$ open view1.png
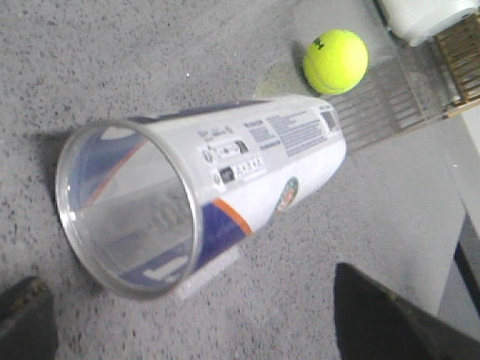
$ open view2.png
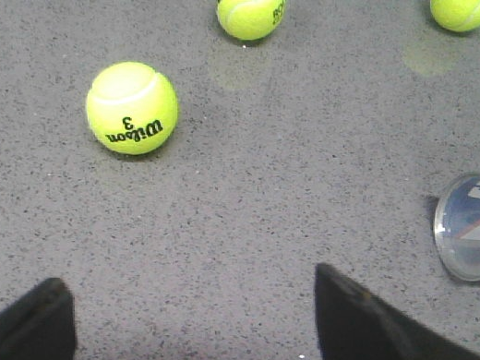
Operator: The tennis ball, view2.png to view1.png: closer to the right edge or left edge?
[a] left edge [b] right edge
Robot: b
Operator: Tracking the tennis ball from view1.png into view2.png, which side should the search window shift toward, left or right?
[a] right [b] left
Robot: b
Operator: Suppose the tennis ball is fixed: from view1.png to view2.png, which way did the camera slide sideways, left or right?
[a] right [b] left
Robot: a
